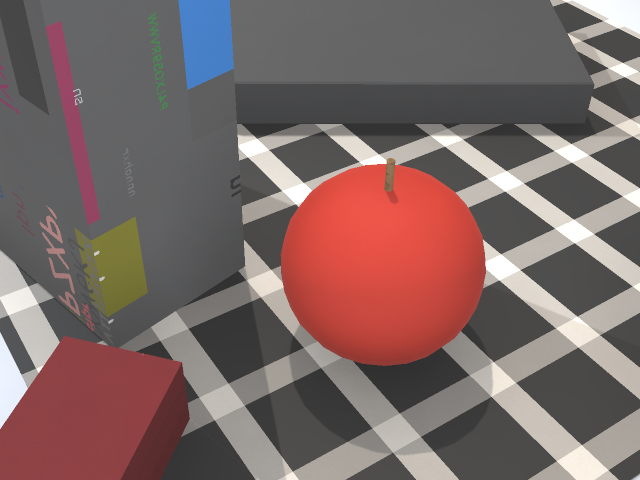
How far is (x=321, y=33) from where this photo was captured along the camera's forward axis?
402 mm

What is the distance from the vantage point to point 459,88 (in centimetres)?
37.0

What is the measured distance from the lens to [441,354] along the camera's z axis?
276 millimetres

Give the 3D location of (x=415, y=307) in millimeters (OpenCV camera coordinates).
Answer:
(27, 19, 237)

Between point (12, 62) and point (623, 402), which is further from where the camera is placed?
point (623, 402)

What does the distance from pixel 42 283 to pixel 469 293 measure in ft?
0.489

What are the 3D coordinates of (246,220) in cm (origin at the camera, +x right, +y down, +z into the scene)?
(-2.9, -0.8, 32.8)

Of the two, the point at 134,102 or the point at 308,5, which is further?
the point at 308,5

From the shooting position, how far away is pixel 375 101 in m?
0.373

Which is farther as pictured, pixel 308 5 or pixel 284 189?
pixel 308 5

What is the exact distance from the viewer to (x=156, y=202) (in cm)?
25.7

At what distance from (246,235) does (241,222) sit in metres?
0.029

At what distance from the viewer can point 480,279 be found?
0.252 meters

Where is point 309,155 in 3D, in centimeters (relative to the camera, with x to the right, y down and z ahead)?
(-0.5, -3.6, 36.2)

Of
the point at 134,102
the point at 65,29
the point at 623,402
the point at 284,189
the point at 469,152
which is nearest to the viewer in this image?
the point at 65,29

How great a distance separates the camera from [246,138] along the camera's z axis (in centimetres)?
37.2

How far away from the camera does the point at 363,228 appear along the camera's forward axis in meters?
0.238

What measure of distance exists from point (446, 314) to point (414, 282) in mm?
16

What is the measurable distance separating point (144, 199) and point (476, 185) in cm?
15.1

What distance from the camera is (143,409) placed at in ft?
0.740

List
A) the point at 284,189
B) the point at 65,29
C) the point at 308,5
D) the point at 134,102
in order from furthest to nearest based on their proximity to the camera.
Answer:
the point at 308,5, the point at 284,189, the point at 134,102, the point at 65,29

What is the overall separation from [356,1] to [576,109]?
126 mm

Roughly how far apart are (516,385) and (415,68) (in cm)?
16.7
